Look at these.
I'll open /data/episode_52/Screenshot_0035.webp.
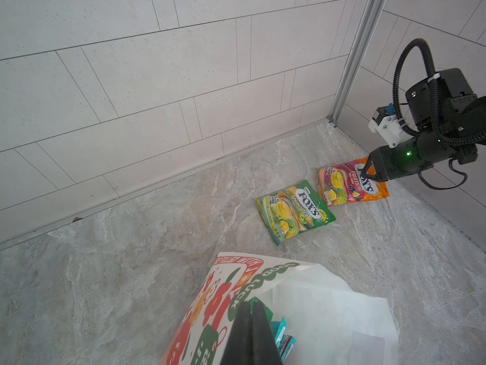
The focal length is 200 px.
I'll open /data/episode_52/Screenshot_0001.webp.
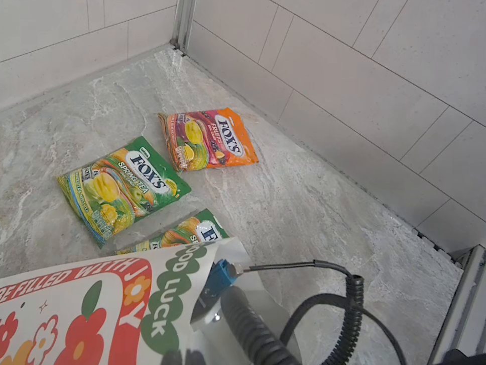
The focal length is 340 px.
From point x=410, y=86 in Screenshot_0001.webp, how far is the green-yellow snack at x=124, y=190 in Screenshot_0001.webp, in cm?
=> 48.9 centimeters
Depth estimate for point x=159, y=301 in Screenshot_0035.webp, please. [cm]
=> 41.6 centimeters
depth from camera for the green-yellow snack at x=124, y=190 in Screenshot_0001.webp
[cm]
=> 47.7 centimeters
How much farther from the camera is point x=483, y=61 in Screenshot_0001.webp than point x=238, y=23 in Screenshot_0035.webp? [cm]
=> 8.6 centimeters
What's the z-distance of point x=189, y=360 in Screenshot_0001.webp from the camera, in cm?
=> 8.7 centimeters
